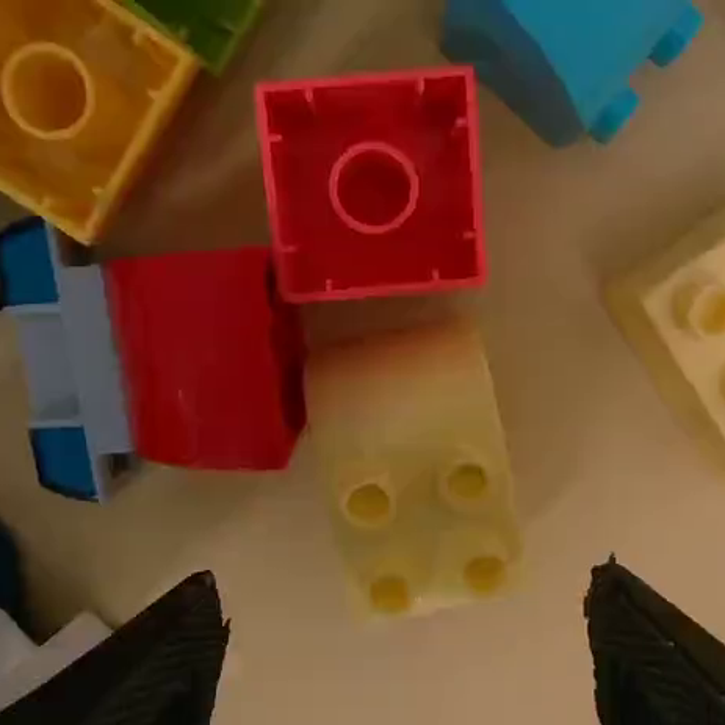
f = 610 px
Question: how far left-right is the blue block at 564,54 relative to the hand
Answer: Right 22 mm.

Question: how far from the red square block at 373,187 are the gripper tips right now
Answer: 65 mm.

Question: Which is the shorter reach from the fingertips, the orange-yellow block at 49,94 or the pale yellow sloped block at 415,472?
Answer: The pale yellow sloped block.

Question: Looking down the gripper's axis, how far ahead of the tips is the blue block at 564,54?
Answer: 29 mm.

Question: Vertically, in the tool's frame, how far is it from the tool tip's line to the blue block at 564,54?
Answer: Up 77 mm.

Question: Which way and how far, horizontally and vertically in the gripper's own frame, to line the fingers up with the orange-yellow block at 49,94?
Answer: Left 55 mm, up 71 mm.

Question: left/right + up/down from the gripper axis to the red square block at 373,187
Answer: Left 5 mm, up 58 mm.

